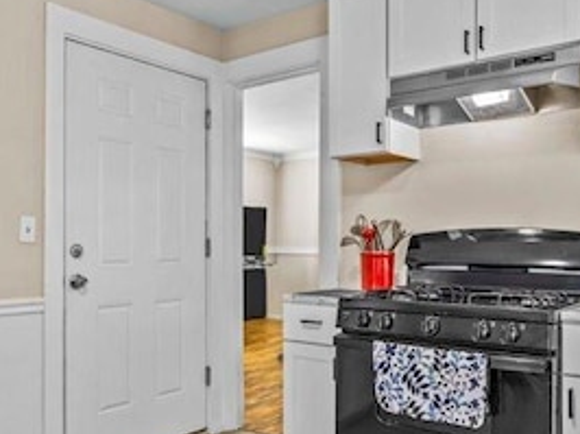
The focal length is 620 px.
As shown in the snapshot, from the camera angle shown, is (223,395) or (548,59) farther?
(223,395)

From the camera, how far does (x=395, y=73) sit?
2746 mm

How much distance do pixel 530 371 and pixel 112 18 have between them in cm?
259

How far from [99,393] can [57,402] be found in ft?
0.84

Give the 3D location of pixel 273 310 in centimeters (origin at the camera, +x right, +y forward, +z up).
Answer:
(-24, 865, -134)

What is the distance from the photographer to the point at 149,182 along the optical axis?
3.35 m

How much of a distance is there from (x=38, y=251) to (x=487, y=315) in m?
1.99

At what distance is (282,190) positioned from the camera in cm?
897

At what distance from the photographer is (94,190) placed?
10.1 ft

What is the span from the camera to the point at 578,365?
1874mm

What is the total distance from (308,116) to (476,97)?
3.98m

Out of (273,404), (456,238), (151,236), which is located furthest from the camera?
(273,404)

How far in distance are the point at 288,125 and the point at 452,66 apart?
4.43 metres

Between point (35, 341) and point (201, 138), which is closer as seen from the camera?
point (35, 341)

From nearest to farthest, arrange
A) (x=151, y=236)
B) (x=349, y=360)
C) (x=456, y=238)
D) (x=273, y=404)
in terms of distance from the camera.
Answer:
(x=349, y=360), (x=456, y=238), (x=151, y=236), (x=273, y=404)

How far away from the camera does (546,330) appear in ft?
6.18

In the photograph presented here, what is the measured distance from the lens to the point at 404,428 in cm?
213

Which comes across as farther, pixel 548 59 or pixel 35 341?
pixel 35 341

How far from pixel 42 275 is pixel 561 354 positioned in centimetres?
220

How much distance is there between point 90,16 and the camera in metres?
3.10

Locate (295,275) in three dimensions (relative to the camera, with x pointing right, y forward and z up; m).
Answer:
(0.07, 8.60, -0.84)

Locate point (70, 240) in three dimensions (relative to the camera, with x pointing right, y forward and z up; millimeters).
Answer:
(-1055, 2968, -123)

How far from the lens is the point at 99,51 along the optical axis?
3150 millimetres
